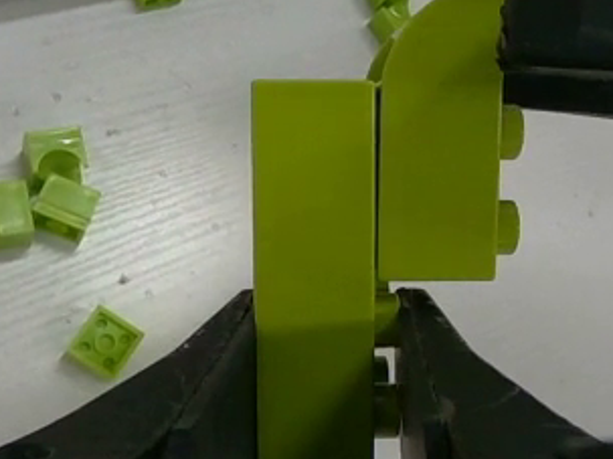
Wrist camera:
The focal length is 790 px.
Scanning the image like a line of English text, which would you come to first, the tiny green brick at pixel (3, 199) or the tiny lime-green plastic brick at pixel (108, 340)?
the tiny green brick
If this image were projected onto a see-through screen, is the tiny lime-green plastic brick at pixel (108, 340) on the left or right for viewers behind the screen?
right
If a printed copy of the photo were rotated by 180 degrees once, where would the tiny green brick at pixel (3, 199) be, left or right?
right
